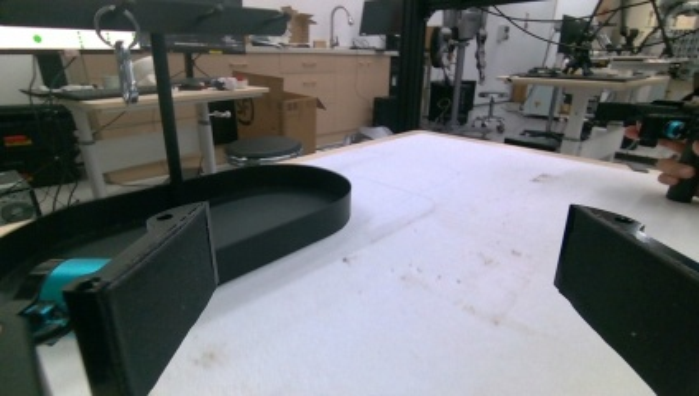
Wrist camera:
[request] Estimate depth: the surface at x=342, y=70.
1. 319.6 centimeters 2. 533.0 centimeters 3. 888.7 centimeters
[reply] 1. 319.6 centimeters
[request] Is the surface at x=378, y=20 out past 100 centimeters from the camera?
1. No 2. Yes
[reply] 2. Yes
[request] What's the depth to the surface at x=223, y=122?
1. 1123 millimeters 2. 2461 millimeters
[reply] 2. 2461 millimeters
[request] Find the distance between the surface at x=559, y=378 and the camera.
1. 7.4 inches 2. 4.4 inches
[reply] 1. 7.4 inches
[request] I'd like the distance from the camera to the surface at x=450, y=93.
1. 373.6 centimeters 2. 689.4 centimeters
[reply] 1. 373.6 centimeters
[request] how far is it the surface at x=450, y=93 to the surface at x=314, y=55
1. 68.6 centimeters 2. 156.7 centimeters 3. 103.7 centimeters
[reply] 2. 156.7 centimeters
